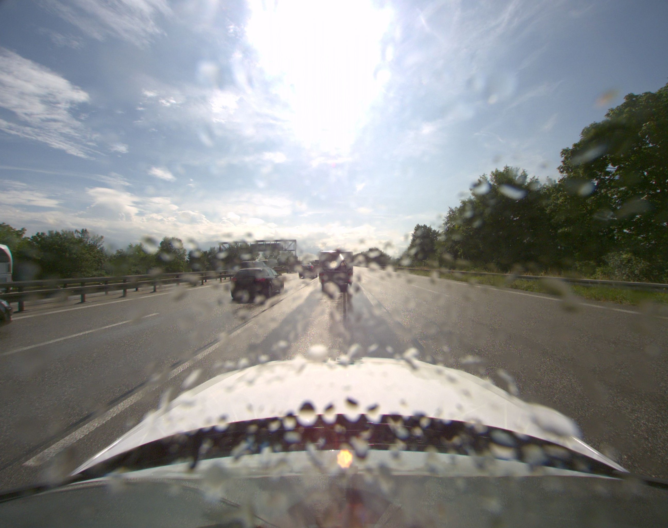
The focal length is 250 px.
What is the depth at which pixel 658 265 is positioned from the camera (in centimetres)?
1074

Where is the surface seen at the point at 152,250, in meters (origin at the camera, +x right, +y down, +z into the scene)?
(-45.71, -2.93, 61.53)

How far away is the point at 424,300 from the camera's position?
10031 millimetres

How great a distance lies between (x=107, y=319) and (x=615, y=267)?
21.0m

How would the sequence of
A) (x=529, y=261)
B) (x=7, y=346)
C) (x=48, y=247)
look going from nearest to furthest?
(x=7, y=346) → (x=529, y=261) → (x=48, y=247)

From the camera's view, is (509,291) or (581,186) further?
(581,186)

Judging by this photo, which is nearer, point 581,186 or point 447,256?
point 581,186

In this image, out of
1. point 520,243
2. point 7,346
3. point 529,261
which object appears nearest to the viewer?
point 7,346

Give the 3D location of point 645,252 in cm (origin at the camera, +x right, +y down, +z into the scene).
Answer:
(1393, -46, 1135)

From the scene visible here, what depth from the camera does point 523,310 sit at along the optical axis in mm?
7869

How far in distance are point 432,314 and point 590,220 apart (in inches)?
562

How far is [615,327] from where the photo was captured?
5.69m

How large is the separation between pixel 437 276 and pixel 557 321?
2087cm

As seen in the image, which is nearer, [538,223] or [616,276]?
[616,276]

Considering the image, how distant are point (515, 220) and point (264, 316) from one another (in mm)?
22322

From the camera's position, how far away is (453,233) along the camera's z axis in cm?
3020

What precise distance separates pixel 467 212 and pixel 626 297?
15670 millimetres

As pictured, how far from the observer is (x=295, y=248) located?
6557cm

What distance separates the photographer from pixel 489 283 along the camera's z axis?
17.1 m

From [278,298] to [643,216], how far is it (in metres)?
17.4

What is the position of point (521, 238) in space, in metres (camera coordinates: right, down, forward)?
(14.43, -1.90, 19.72)

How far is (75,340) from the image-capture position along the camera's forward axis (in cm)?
541

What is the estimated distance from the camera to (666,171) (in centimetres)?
1015
